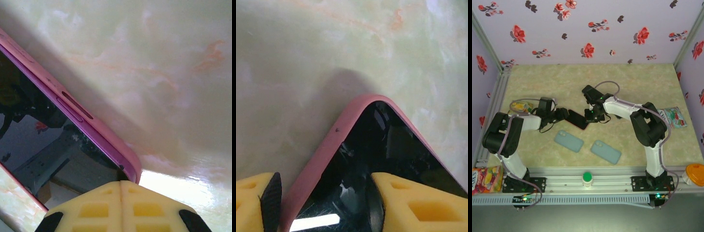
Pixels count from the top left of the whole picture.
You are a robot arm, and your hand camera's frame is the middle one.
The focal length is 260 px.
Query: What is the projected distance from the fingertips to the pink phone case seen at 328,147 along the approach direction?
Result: 0.010 metres
